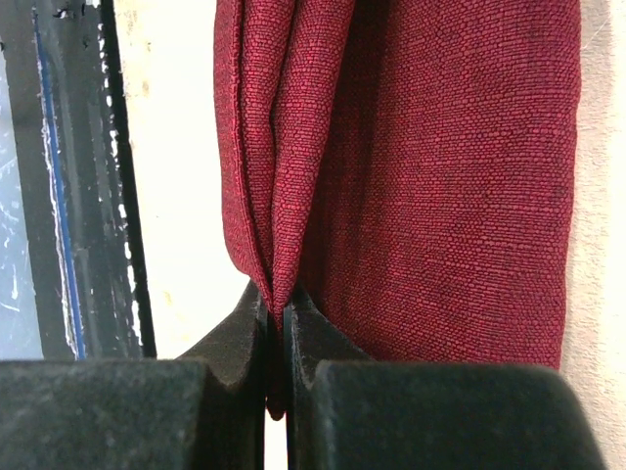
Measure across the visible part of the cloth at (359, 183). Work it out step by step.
True span ≈ 8.8 cm
Edge pixels: (223, 183), (572, 183)
Span in the image = 572 − 223 = 349 px
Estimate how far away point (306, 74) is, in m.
0.109
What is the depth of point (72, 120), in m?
0.239
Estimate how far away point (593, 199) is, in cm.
10.2
